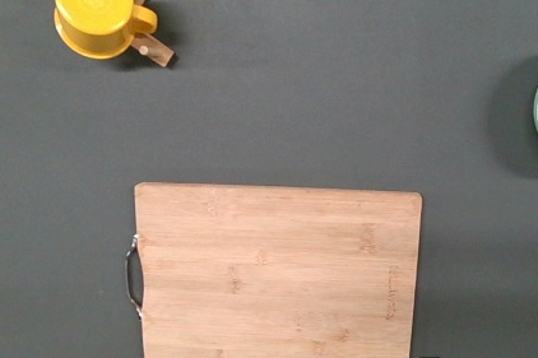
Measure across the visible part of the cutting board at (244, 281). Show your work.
Actual size ≈ 32.5 cm
Endpoints: (143, 277), (413, 288)
Size in pixels = √((413 - 143)² + (288 - 277)²) = 270 px
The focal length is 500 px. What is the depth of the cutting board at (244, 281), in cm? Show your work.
Depth = focal length × actual size / size in pixels = 500 × 32.5 / 270 = 60.2 cm
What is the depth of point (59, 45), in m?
0.561
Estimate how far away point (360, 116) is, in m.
0.555
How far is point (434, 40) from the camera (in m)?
0.534
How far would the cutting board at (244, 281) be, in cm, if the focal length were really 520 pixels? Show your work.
Depth = focal length × actual size / size in pixels = 520 × 32.5 / 270 = 62.6 cm
